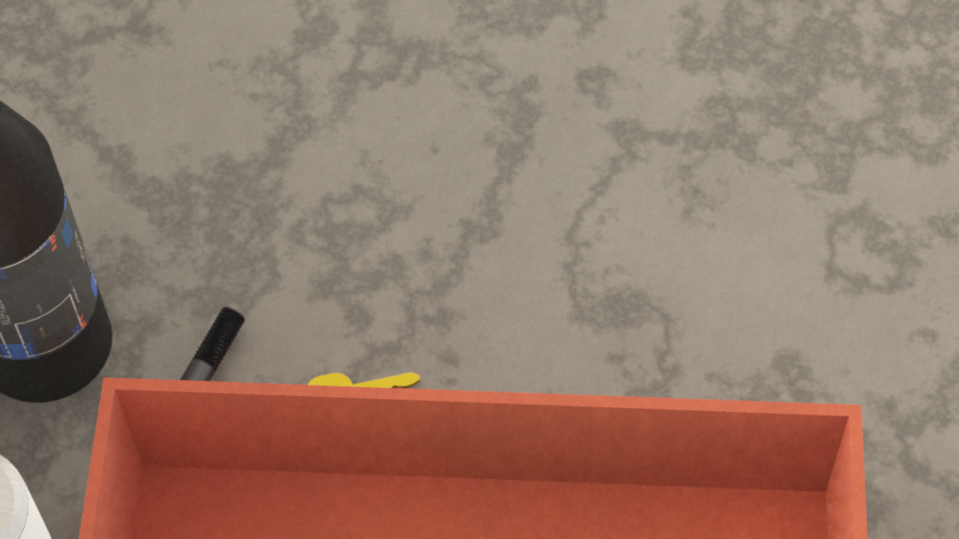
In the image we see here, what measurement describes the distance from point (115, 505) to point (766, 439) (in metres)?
0.263

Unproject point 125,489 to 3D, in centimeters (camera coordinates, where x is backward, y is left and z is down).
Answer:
(-87.4, 14.5, 9.0)

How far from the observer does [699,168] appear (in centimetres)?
98.3

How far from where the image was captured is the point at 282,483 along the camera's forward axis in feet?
2.960

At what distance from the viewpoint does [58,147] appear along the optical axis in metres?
0.994

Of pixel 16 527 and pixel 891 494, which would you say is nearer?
pixel 16 527

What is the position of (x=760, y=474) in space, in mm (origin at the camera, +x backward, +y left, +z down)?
(-884, -117, 85)

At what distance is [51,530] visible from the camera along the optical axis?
0.897m

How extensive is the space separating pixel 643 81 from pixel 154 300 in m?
0.252

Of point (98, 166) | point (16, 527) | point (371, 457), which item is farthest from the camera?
point (98, 166)

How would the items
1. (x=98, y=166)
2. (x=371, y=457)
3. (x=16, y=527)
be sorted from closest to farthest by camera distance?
1. (x=16, y=527)
2. (x=371, y=457)
3. (x=98, y=166)

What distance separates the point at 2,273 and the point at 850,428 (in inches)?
13.26

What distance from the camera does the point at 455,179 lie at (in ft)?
3.221

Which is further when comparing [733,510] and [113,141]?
[113,141]

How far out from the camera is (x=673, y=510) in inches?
35.16

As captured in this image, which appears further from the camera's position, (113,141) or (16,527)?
(113,141)

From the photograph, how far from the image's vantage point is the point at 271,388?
2.770 ft

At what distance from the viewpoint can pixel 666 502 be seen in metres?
0.895

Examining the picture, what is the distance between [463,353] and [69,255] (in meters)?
0.181

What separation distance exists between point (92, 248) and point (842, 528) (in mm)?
360

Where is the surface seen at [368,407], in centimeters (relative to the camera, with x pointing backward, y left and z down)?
(-84.9, 4.4, 5.5)

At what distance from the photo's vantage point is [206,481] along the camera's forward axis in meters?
0.903
